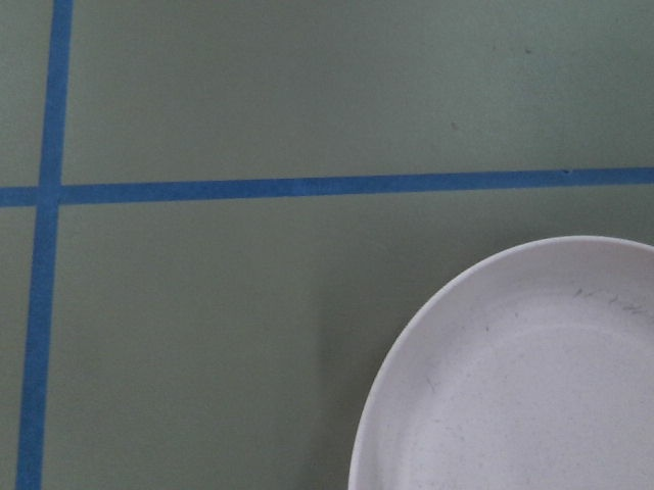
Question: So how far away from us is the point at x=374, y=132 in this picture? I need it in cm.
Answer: 25.2 centimeters.

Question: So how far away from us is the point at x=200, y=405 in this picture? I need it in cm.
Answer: 21.0 centimeters.

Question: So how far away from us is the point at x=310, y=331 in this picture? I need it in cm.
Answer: 22.3 centimeters.

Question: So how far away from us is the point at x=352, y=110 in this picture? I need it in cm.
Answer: 25.4 centimeters.

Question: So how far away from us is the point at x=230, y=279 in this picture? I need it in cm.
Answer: 22.5 centimeters.

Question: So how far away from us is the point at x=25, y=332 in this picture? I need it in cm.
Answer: 20.9 centimeters.

